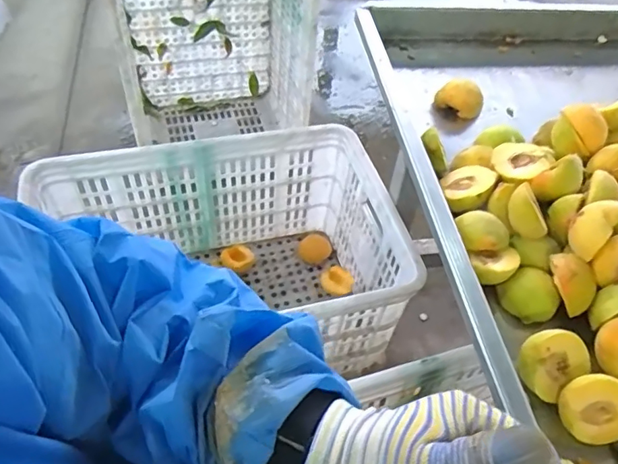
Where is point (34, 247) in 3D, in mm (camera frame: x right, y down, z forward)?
(-158, 9, 295)

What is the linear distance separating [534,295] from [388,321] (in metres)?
0.27

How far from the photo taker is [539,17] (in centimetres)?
83.7

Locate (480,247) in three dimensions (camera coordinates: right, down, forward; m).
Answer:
(0.178, 0.017, 0.524)

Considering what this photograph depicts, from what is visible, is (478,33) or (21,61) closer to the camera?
(478,33)

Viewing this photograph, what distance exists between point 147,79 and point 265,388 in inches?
42.58

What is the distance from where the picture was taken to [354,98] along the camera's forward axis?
1.37m

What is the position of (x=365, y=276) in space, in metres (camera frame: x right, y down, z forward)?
(0.098, 0.078, 0.876)

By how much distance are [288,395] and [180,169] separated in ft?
2.01

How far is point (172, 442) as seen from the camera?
303mm

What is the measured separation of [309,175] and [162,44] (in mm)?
517

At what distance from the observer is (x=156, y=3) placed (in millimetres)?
1100

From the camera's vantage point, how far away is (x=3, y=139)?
1262 millimetres

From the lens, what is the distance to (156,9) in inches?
43.49

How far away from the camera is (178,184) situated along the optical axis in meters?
0.86

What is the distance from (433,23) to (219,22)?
54.4cm

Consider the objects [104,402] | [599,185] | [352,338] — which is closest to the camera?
[104,402]

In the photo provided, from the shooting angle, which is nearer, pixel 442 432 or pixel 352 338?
pixel 442 432

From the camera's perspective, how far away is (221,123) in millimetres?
1242

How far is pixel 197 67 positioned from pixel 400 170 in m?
0.68

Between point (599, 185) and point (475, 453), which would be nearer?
point (475, 453)

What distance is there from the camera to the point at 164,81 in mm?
1224

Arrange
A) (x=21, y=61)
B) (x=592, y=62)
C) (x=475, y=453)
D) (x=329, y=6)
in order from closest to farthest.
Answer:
(x=475, y=453) < (x=592, y=62) < (x=21, y=61) < (x=329, y=6)
